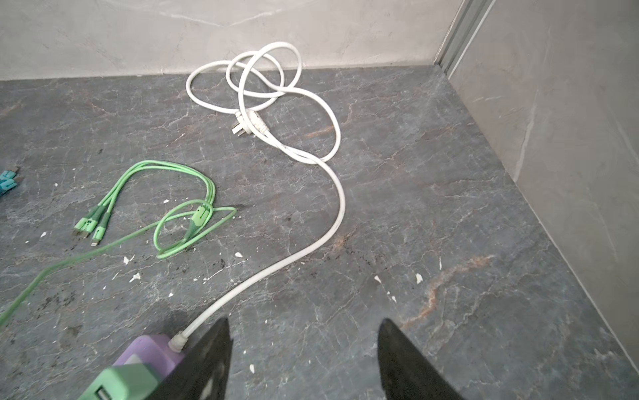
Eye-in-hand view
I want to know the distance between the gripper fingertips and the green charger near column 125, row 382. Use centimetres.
13.9 cm
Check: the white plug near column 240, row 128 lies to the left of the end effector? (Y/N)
Y
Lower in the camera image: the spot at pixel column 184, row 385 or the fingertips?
the spot at pixel column 184, row 385
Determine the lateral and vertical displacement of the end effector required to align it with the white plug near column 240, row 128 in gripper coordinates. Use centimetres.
left by 9.3 cm and up by 2.6 cm
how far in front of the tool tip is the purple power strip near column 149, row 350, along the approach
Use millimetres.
56 mm
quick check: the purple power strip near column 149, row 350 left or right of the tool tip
left
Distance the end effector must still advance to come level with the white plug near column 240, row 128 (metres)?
0.283 m
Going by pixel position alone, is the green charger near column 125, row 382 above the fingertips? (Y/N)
N
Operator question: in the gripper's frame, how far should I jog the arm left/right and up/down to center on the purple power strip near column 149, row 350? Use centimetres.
left by 13.0 cm and down by 10.5 cm
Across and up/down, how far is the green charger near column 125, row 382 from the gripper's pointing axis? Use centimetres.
left by 11.5 cm and down by 7.6 cm
